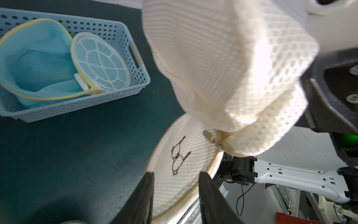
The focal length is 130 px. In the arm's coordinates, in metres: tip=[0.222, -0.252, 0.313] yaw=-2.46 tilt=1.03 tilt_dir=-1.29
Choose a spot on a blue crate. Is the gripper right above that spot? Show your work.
Blue crate: at (108, 98)
Going straight down, the gripper lands at: (113, 174)
Gap right in the image ~ -0.053 m
Gap up in the image ~ 0.178 m
Image right, in the arm's axes = (cos(yaw), sin(yaw)) = (cos(-2.46), sin(-2.46)) = (-0.777, -0.630)
Image up, in the arm's axes = (-sin(yaw), cos(yaw)) = (0.630, -0.777)
Move = gap right * image right + gap up * image up = -0.053 * (-0.777, -0.630) + 0.178 * (0.630, -0.777) = (0.153, -0.105) m
New position = tip + move = (0.222, -0.252) + (0.153, -0.105) = (0.375, -0.357) m
Distance to move = sqrt(0.153**2 + (-0.105)**2) = 0.186 m
Lined up (within 0.02 m)? 0.186 >= 0.02, so no
